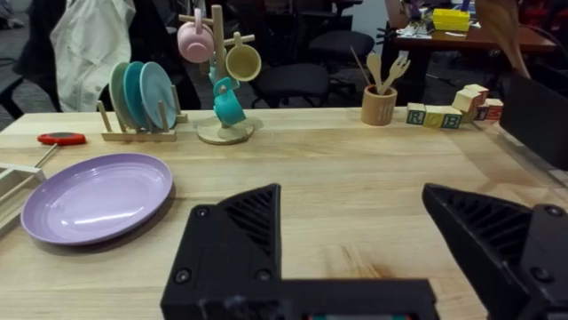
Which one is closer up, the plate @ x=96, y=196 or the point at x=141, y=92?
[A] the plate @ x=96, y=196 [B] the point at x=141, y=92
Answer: [A] the plate @ x=96, y=196
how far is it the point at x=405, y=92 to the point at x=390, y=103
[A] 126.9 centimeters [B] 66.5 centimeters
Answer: [A] 126.9 centimeters
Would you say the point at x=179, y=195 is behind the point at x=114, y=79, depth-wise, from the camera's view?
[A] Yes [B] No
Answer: [B] No
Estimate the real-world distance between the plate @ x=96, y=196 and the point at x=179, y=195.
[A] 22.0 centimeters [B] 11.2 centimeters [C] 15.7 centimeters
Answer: [B] 11.2 centimeters
